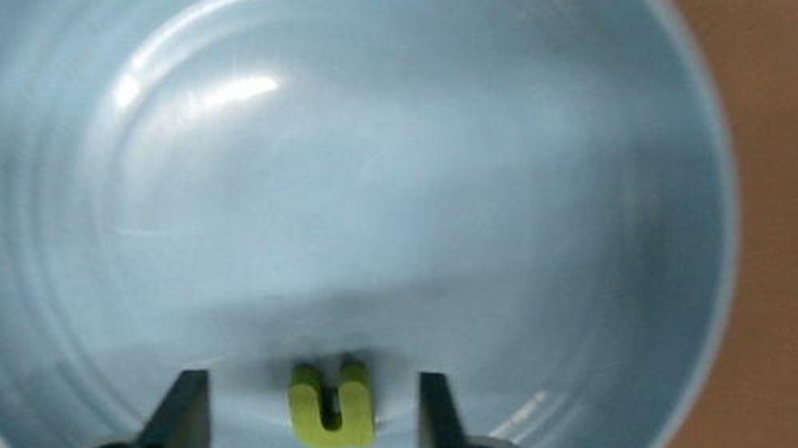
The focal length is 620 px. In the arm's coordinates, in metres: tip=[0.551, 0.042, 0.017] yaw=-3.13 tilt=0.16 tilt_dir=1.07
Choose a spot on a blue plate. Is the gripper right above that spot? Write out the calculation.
Blue plate: at (301, 89)
Going straight down, the gripper lands at: (315, 406)
Error right in the picture: about -0.001 m
Error up in the picture: about 0.088 m
Picture right, in the arm's axes = (cos(yaw), sin(yaw)) = (cos(-3.13), sin(-3.13)) = (-1.000, -0.012)
Picture up, in the arm's axes = (-sin(yaw), cos(yaw)) = (0.012, -1.000)
Move = error right * picture right + error up * picture up = -0.001 * (-1.000, -0.012) + 0.088 * (0.012, -1.000) = (0.002, -0.088) m
Target = tip + move = (0.551, 0.042) + (0.002, -0.088) = (0.553, -0.046) m
Distance to move = sqrt(0.002^2 + (-0.088)^2) = 0.088 m
Lined up (within 0.02 m)? 0.088 >= 0.02, so no
